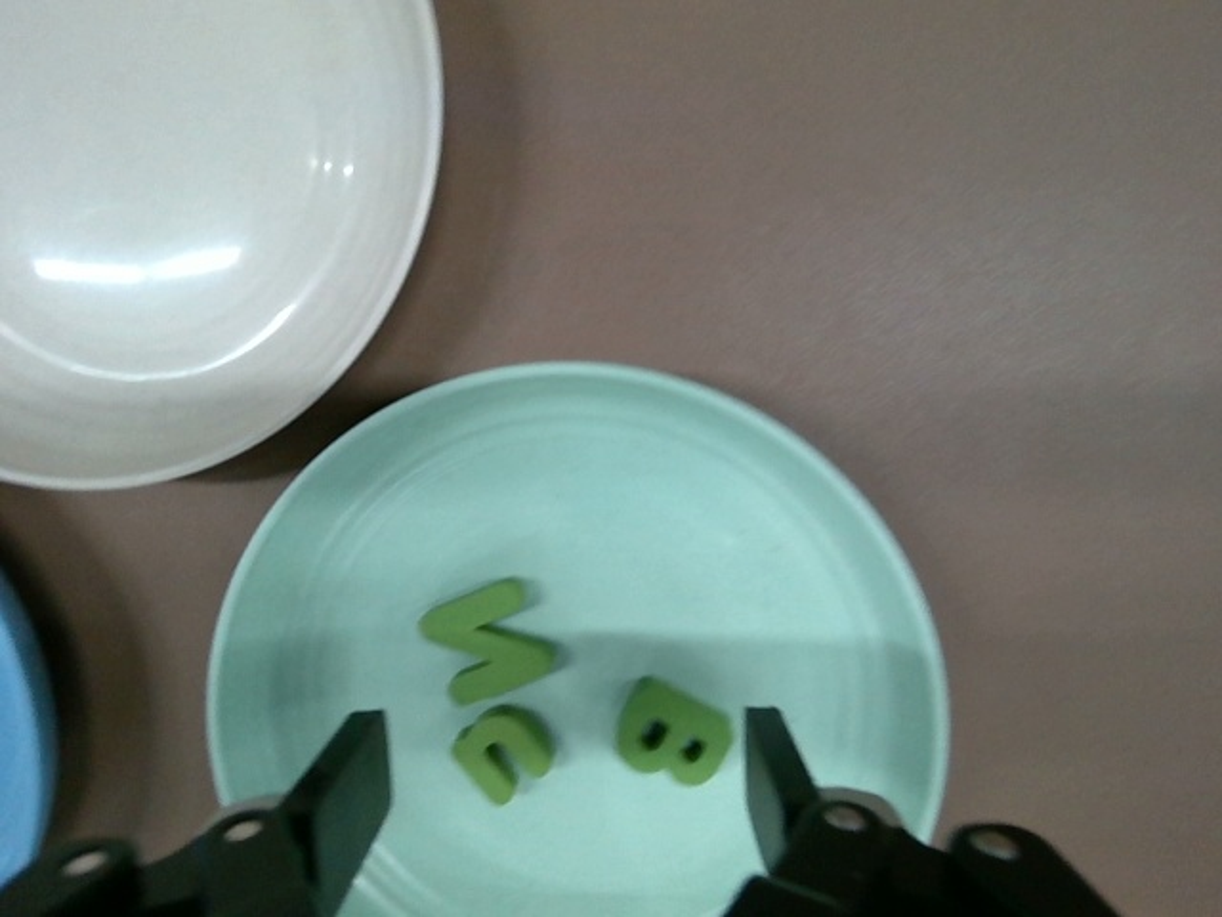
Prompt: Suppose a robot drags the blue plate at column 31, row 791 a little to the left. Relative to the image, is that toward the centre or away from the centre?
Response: Away from the centre.

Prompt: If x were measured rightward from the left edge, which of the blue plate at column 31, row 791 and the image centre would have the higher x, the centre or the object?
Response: The centre.

